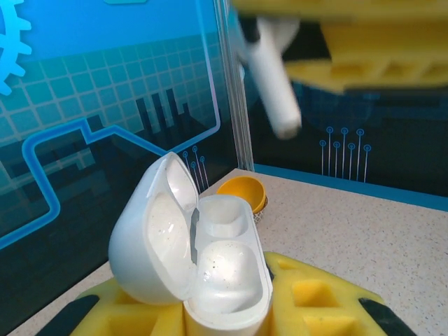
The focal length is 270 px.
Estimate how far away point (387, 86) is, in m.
0.075
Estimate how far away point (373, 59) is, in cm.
6.1
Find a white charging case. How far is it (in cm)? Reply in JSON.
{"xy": [218, 274], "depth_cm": 6.2}
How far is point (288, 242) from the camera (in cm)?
54.3
